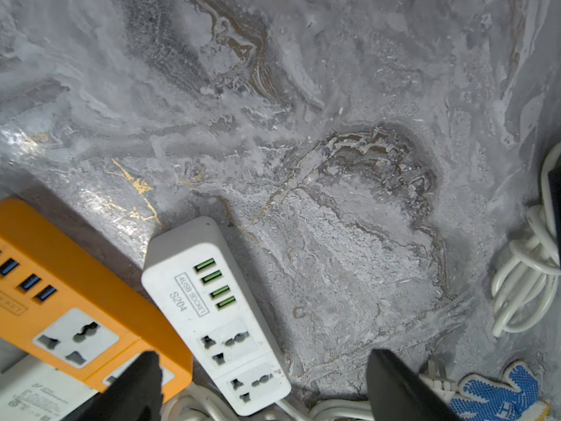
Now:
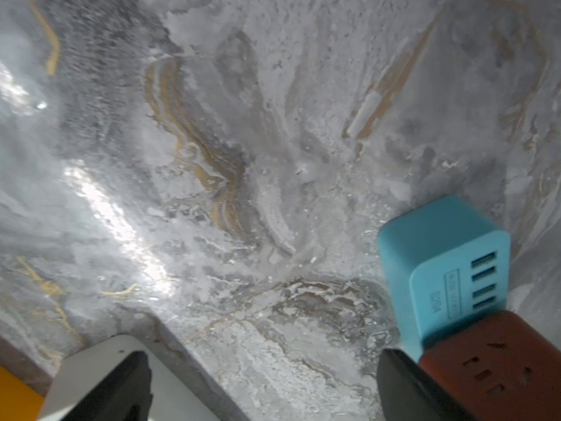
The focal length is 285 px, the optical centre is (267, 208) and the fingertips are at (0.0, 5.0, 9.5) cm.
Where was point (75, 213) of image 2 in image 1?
[148, 107]
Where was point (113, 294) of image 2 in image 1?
[188, 182]
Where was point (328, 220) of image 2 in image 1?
[344, 67]
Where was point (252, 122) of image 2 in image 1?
out of view
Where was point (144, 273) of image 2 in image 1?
[209, 155]
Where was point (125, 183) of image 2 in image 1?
[180, 68]
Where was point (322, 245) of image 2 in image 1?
[345, 93]
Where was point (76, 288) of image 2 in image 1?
[160, 181]
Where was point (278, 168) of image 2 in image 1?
[292, 24]
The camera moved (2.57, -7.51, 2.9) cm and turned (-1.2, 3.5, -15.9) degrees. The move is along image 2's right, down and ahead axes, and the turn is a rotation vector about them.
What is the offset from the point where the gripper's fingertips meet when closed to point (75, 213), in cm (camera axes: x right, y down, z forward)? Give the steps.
Same point in image 1: (148, 107)
Lens distortion: small
With the camera's turn undone = (148, 107) rotated by (1.2, -3.5, 15.9) degrees = (161, 65)
Shift in y = 65 - 213 = -148 px
Pixels from centre = 65 - 208 = -143 px
Depth = (focal length * move down - pixels from centre * move ahead) / shift = (285 * (-7.51) - (-143) * 2.9) / (-148) = (-2140.35 - (-414.7)) / (-148) = -1725.65 / (-148) = 11.7 cm
Right of the camera = (x - centre x) * depth / focal length = (75 - 267) * 11.7 / 285 = -7.9 cm
Down from the camera = (y - centre y) * depth / focal length = (213 - 208) * 11.7 / 285 = 0.2 cm
From the fingertips = (right, down, depth) - fingertips = (-7.9, 0.2, 11.7) - (0.0, 5.0, 9.5) = (-7.9, -4.8, 2.2) cm
Between the fingers? no
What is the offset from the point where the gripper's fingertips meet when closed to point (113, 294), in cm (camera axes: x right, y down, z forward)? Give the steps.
Same point in image 1: (188, 182)
Lens distortion: small
With the camera's turn undone = (188, 182) rotated by (1.2, -3.5, 15.9) degrees = (180, 152)
Shift in y = 152 - 294 = -142 px
Pixels from centre = 152 - 208 = -56 px
Depth = (focal length * move down - pixels from centre * move ahead) / shift = (285 * (-7.51) - (-56) * 2.9) / (-142) = (-2140.35 - (-162.4)) / (-142) = -1977.95 / (-142) = 13.9 cm
Right of the camera ≈ -7.5 cm
Down from the camera ≈ 3.9 cm
From the fingertips = (right, down, depth) - fingertips = (-7.5, 3.9, 13.9) - (0.0, 5.0, 9.5) = (-7.5, -1.1, 4.4) cm
Between the fingers? no
